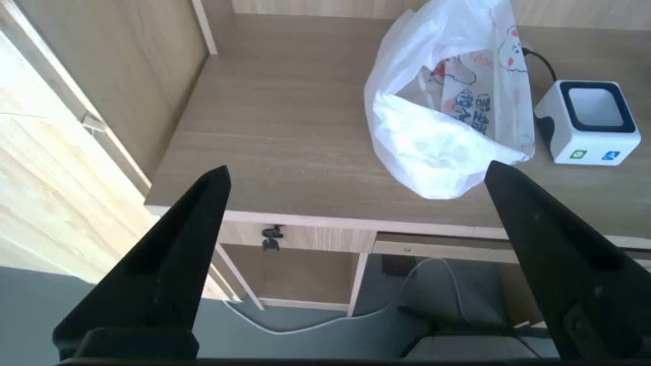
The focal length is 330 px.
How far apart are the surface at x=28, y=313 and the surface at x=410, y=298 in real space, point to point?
1244 mm.

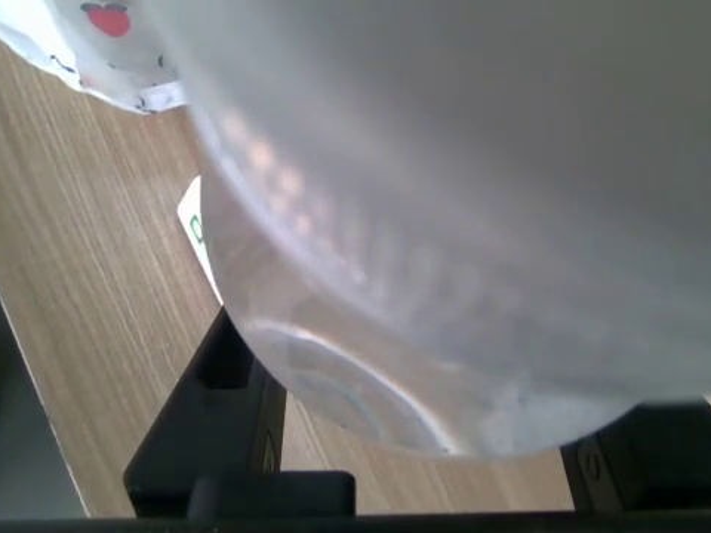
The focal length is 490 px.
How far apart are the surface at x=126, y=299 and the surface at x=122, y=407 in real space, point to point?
66 mm.

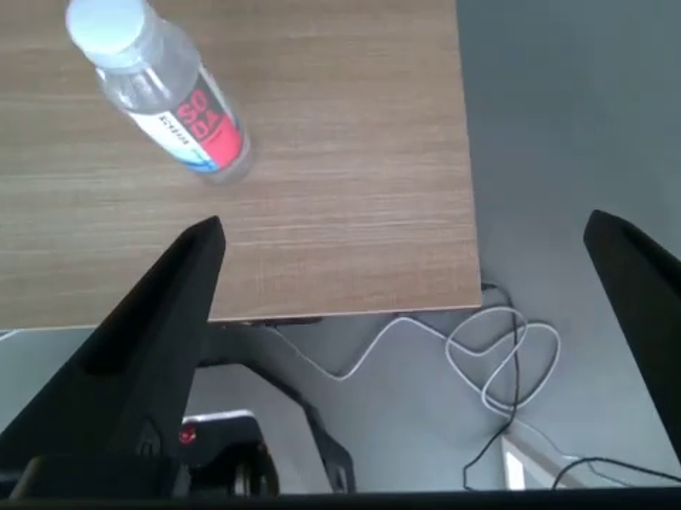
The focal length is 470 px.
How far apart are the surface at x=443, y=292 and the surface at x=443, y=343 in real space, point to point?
783 mm.

